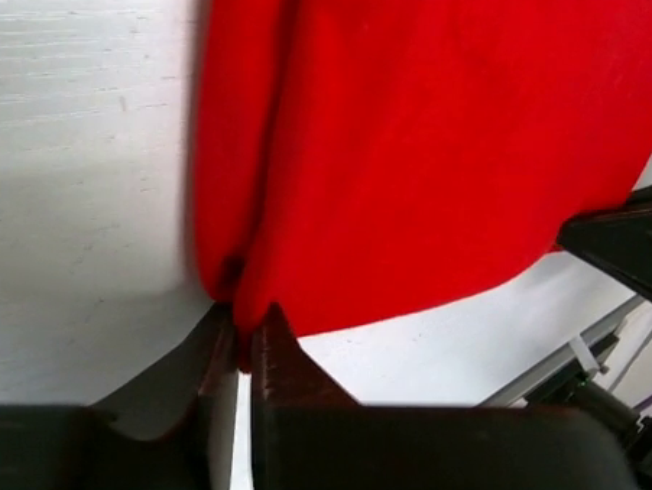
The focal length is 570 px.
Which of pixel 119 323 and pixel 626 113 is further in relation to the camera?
pixel 626 113

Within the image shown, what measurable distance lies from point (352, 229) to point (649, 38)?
0.484 feet

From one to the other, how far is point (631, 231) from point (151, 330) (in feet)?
0.728

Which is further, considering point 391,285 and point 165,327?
point 391,285

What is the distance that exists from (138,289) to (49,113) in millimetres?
47

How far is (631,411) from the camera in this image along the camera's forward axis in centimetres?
50.7

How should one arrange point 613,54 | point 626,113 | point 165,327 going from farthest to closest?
point 626,113 → point 613,54 → point 165,327

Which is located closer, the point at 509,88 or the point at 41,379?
the point at 41,379

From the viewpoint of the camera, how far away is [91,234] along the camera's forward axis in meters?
0.107

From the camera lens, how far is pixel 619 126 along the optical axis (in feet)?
0.813

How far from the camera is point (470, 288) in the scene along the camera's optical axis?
244mm

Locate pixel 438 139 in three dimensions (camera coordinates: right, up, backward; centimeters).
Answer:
(3.2, 3.0, -16.5)

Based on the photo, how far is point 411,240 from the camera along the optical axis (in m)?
0.187

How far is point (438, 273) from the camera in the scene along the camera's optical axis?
0.706 ft

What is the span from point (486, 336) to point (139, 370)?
0.852 ft

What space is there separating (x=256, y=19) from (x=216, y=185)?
3.5 centimetres

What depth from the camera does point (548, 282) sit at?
1.131ft

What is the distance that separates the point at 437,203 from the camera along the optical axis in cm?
18.5

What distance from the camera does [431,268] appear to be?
0.208 metres

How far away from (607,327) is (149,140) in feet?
1.910

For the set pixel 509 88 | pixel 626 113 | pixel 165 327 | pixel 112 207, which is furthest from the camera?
pixel 626 113

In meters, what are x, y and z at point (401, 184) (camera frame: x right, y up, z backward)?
(0.021, 0.017, -0.164)

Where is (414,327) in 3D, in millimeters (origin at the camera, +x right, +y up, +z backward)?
(36, -34, -242)
